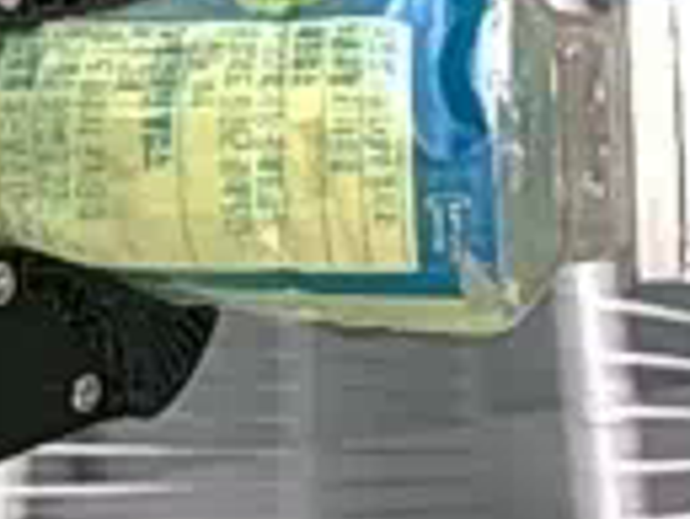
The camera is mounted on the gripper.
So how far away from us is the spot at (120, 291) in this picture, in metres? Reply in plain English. The z-distance from the camera to the spot at (120, 291) is 0.16 m.
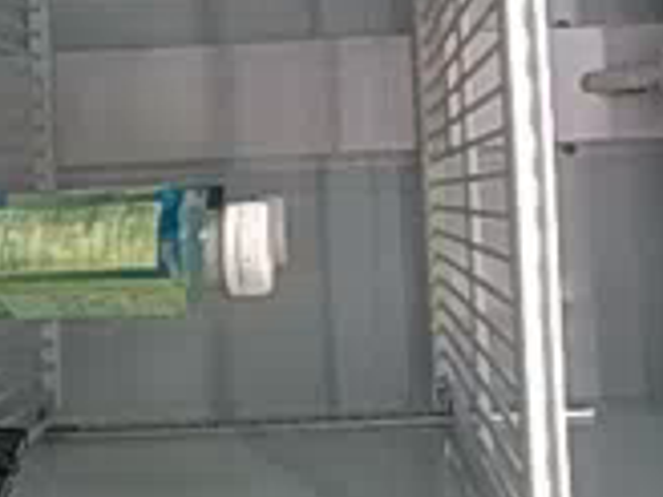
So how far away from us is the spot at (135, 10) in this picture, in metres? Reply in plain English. The z-distance from the camera to the spot at (135, 10) is 0.65 m.
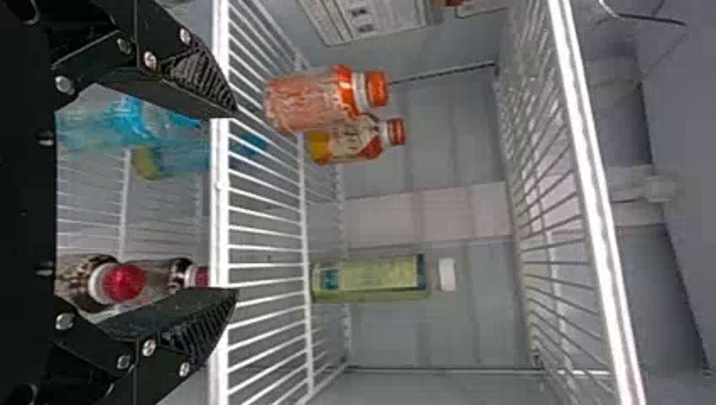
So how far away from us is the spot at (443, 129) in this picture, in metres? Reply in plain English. The z-distance from the camera to the spot at (443, 129) is 0.63 m.
